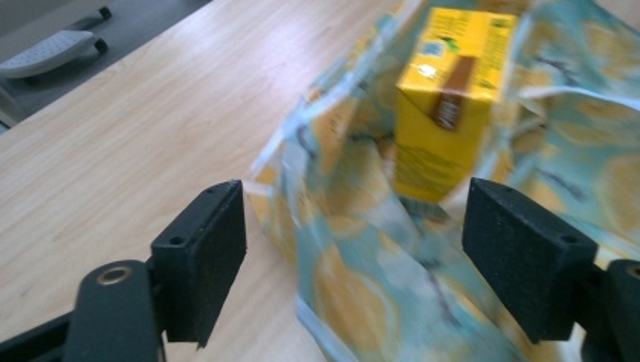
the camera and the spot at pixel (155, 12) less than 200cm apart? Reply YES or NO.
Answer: YES
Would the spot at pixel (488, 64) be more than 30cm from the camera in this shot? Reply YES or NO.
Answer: NO
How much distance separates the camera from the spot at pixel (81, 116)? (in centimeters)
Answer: About 34.8cm from the camera.
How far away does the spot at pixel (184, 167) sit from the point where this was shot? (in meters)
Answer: The depth is 0.284m.
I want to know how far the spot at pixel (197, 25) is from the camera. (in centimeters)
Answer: About 41.5cm from the camera.
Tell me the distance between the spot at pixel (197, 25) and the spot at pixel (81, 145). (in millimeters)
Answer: roughly 202mm
